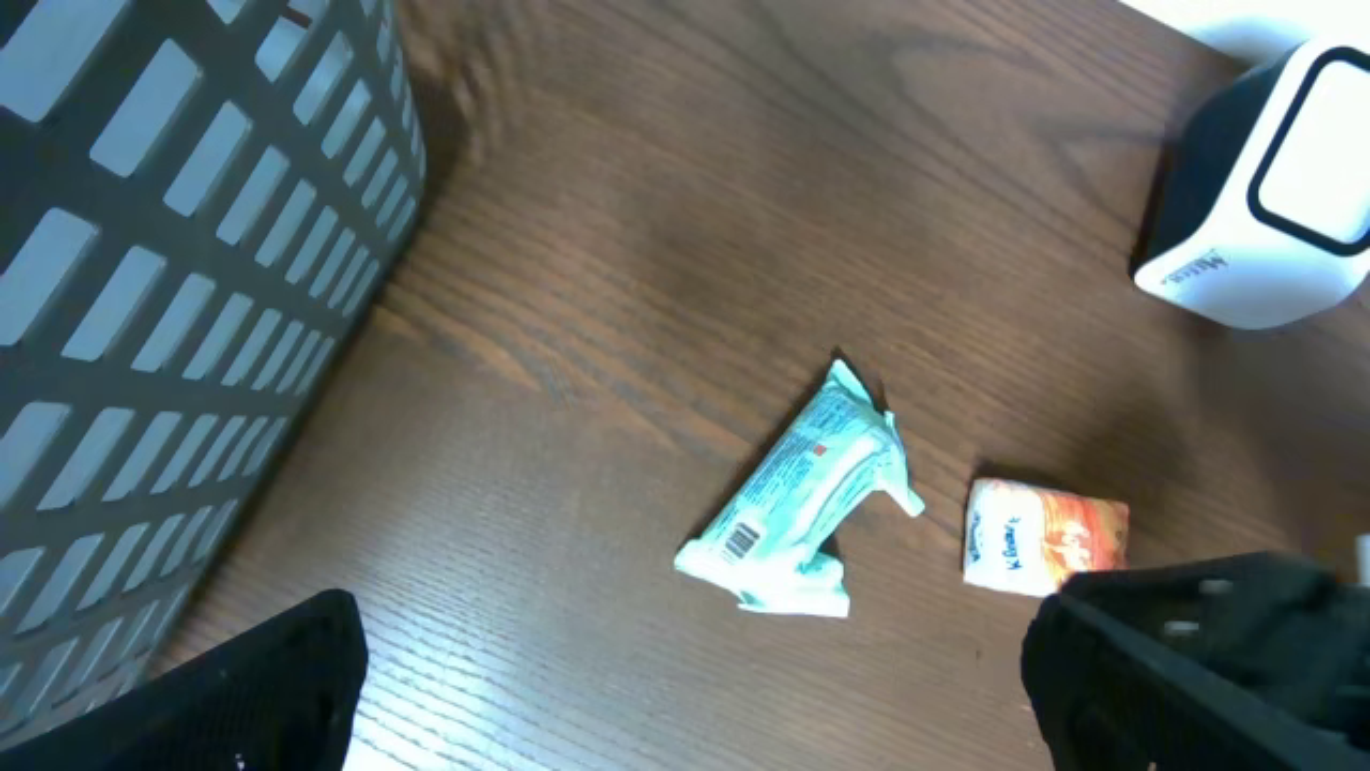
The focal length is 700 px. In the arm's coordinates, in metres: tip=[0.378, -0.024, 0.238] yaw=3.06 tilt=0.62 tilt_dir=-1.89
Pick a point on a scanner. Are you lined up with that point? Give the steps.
Scanner: pixel (1264, 204)
Spot straight below the gripper: (601, 527)
Error right in the picture: about 0.304 m
Error up in the picture: about 0.155 m
Picture right, in the arm's axes = (cos(yaw), sin(yaw)) = (cos(3.06), sin(3.06)) = (-0.997, 0.082)
Picture up, in the arm's axes = (-sin(yaw), cos(yaw)) = (-0.082, -0.997)
Move = error right * picture right + error up * picture up = 0.304 * (-0.997, 0.082) + 0.155 * (-0.082, -0.997) = (-0.316, -0.130) m
Goal = tip + move = (0.378, -0.024) + (-0.316, -0.130) = (0.062, -0.154) m
Length of the move = sqrt((-0.316)^2 + (-0.130)^2) = 0.342 m
Lined up (within 0.02 m)? 0.342 >= 0.02, so no
